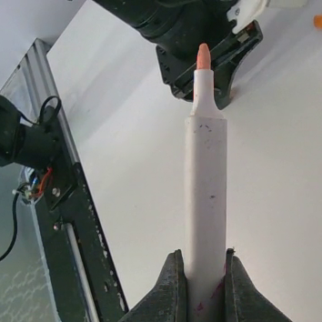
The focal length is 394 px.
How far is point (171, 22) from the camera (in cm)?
32.2
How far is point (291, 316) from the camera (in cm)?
35.2
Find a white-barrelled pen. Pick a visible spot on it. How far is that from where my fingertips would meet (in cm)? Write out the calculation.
Where the fingertips would meet: pixel (208, 263), depth ≈ 14.9 cm
White-barrelled pen: pixel (205, 191), depth ≈ 10.9 cm
Forward = object depth - fingertip depth = 10.9 - 14.9 = -4.0 cm
Right of the fingertips ≈ 0.0 cm
Down from the fingertips ≈ -2.4 cm
Distance = √(forward² + right² + down²) = √((-4.0)² + 0.0² + (-2.4)²) = 4.7 cm
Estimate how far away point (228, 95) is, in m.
0.439
